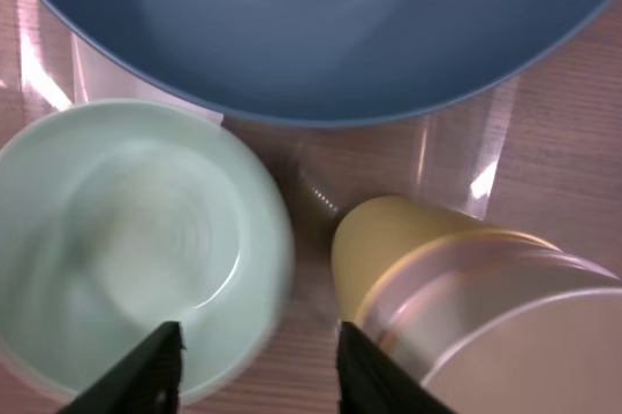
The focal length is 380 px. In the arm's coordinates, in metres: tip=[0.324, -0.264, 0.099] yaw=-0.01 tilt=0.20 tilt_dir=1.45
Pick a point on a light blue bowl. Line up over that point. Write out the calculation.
Light blue bowl: pixel (127, 228)
Going straight down, the gripper lands at: (256, 224)
Error right in the picture ~ -0.065 m
Error up in the picture ~ -0.003 m
Picture right, in the arm's axes = (cos(yaw), sin(yaw)) = (cos(-0.01), sin(-0.01)) = (1.000, -0.010)
Picture up, in the arm's axes = (-sin(yaw), cos(yaw)) = (0.010, 1.000)
Move = error right * picture right + error up * picture up = -0.065 * (1.000, -0.010) + (-0.003) * (0.010, 1.000) = (-0.065, -0.002) m
Target = tip + move = (0.324, -0.264) + (-0.065, -0.002) = (0.259, -0.266) m
Length of the move = sqrt((-0.065)**2 + (-0.002)**2) = 0.065 m
Already lined up (within 0.02 m)? 0.065 >= 0.02, so no
